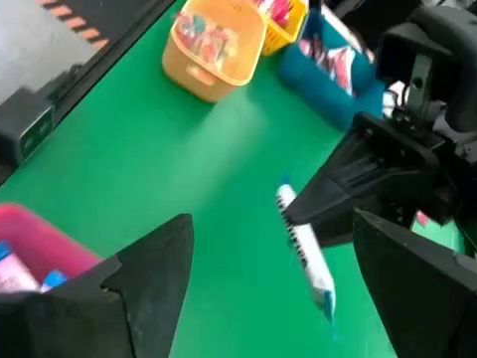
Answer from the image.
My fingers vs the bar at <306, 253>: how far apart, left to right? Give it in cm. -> 2.4 cm to the right.
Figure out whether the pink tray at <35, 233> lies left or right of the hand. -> Left.
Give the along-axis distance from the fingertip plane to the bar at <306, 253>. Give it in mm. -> 49 mm.
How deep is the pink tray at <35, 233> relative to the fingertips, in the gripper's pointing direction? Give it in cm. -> 9.3 cm.
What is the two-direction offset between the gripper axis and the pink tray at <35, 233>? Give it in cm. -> 15.0 cm to the left, 5.6 cm down.
